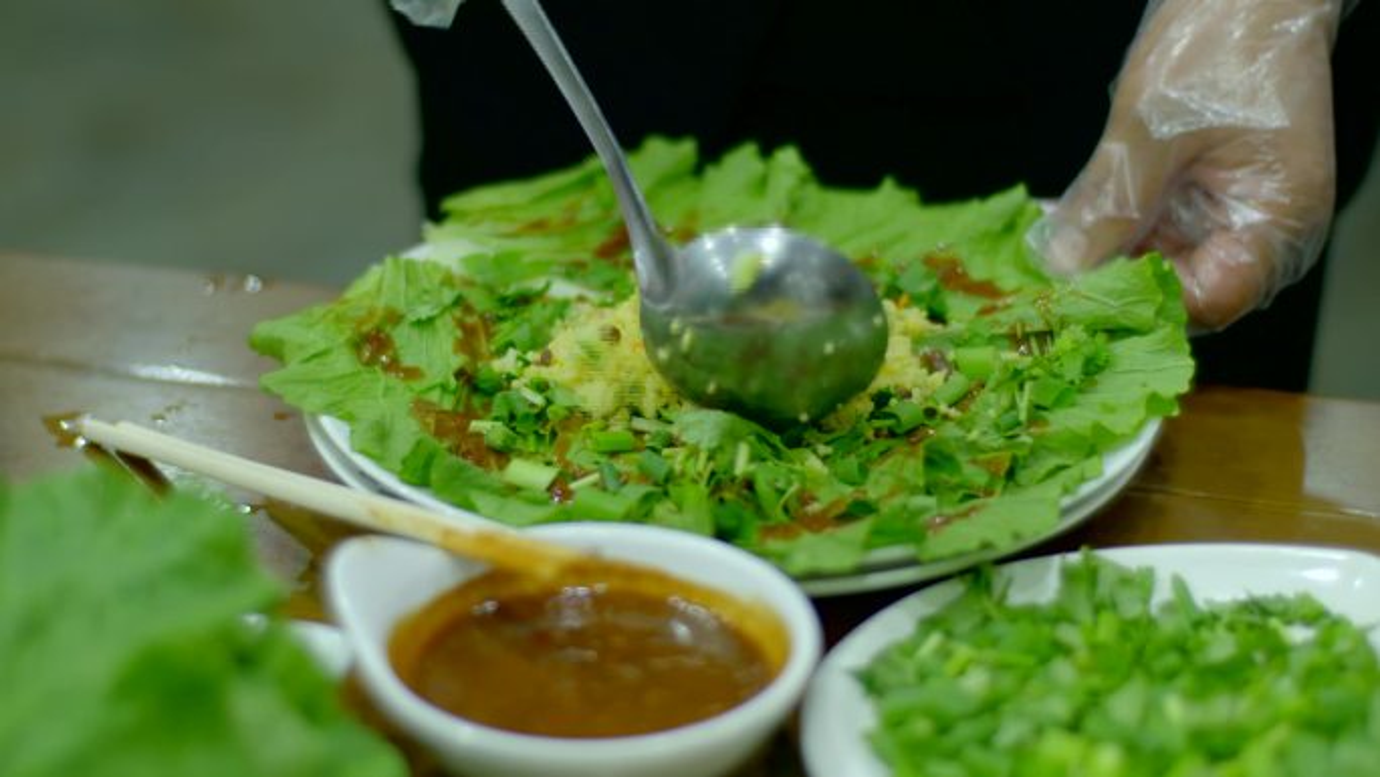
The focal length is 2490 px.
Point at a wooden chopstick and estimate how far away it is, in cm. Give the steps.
Pixel: (339, 499)
Edge pixels: (73, 422), (586, 556)
Size in pixels = sqrt((586 - 73)^2 + (556 - 422)^2) = 530 px
Actual size: about 15.4 cm
Distance = focal length * actual size / size in pixels = 2490 * 15.4 / 530 = 72.4 cm
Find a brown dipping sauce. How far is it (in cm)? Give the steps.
Pixel: (584, 654)
Edge pixels: (390, 650), (781, 658)
Size in pixels = sqrt((781 - 390)^2 + (658 - 650)^2) = 391 px
Actual size: about 10.8 cm
Distance = focal length * actual size / size in pixels = 2490 * 10.8 / 391 = 68.8 cm
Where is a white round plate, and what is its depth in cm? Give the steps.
Pixel: (816, 586)
Edge pixels: (331, 471), (1094, 513)
Size in pixels = sqrt((1094 - 331)^2 + (513 - 471)^2) = 764 px
Actual size: about 24.3 cm
Distance = focal length * actual size / size in pixels = 2490 * 24.3 / 764 = 79.2 cm
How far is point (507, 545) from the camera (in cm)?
70.9
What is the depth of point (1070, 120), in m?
1.085
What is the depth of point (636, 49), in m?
1.071
